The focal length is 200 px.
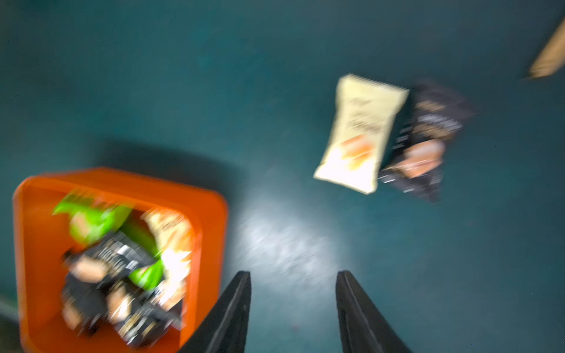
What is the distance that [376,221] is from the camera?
203 mm

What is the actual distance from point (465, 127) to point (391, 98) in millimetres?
74

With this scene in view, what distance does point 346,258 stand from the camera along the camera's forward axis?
0.212 metres

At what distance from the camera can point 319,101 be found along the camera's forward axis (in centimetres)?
20.0

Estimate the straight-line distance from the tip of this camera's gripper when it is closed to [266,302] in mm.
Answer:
165

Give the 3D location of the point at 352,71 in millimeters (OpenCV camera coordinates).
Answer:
(67, -94, 192)

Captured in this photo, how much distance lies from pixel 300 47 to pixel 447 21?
0.131 metres

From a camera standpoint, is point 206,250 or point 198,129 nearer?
point 206,250

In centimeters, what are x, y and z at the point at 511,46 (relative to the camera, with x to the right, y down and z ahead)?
(19.8, -10.4, 17.1)

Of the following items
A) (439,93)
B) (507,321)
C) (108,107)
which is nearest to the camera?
(439,93)

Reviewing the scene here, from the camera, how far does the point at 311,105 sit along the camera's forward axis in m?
0.201

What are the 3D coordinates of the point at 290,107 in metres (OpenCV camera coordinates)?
(0.007, -0.065, 0.205)

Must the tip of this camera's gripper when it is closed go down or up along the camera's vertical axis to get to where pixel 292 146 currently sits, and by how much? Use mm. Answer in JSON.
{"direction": "up", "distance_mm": 79}

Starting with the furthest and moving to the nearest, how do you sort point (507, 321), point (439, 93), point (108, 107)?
point (108, 107) > point (507, 321) > point (439, 93)

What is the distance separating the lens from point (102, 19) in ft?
0.740

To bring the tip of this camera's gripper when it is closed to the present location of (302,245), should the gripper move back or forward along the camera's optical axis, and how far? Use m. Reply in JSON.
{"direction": "forward", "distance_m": 0.123}

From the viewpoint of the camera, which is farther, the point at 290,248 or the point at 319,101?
the point at 290,248

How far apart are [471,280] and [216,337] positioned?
0.250 m

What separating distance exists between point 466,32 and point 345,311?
0.237m

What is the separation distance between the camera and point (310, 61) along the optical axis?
7.76 inches

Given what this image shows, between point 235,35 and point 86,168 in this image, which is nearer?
point 235,35

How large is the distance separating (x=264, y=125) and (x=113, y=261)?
207mm

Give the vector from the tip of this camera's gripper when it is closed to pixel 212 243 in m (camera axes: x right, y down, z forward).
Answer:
(-0.072, 0.014, 0.105)

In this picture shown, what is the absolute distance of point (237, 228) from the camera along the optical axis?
0.227 meters

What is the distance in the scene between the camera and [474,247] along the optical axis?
0.192 meters

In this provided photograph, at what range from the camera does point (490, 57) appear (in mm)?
174

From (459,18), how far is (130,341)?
450 mm
